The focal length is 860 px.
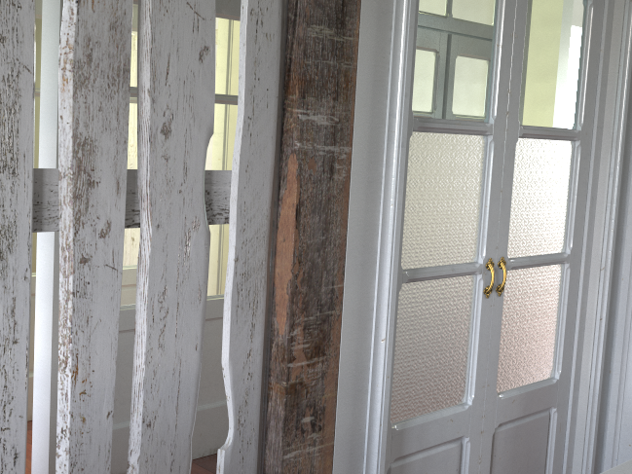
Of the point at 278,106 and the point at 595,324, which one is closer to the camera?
the point at 278,106

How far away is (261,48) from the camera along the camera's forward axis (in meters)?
1.88

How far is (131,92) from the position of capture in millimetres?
3401

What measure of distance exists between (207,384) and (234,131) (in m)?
1.63

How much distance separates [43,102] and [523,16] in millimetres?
1731

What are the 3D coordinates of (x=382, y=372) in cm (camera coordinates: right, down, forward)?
(17, 34, 222)

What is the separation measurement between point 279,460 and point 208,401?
194cm

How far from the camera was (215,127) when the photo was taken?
5004mm

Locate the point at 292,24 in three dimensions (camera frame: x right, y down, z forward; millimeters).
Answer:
(-53, -479, 1936)

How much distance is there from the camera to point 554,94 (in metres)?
2.79

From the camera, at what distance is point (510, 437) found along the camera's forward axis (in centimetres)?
285

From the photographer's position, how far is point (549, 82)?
2.76 m

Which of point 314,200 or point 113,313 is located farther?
point 314,200

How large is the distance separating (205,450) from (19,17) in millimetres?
2783

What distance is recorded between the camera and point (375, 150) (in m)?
2.13

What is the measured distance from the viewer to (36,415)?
329 cm

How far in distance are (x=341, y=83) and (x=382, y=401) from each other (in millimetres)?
817

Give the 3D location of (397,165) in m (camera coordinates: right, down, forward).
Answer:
(0.20, -0.18, 2.16)

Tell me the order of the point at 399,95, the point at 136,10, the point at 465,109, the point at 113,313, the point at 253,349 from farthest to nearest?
the point at 136,10, the point at 465,109, the point at 399,95, the point at 253,349, the point at 113,313

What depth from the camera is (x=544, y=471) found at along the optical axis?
10.0 feet

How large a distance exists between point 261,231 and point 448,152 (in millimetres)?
726

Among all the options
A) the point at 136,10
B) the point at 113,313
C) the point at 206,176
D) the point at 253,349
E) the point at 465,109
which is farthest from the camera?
the point at 136,10
